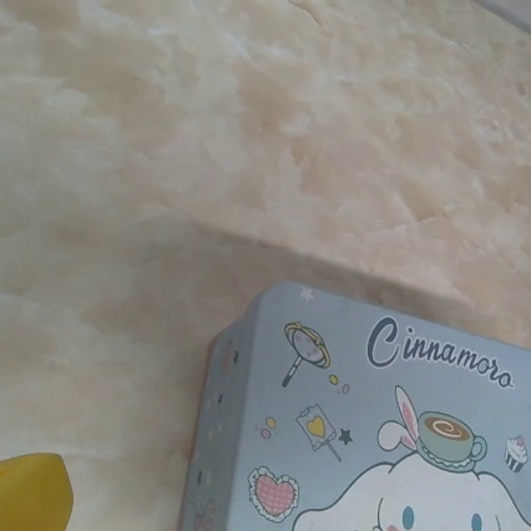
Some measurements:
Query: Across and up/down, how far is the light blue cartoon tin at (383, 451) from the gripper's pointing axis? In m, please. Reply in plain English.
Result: It's 0.027m to the right and 0.063m down.
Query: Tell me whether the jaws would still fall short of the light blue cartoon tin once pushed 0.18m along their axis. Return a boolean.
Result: false
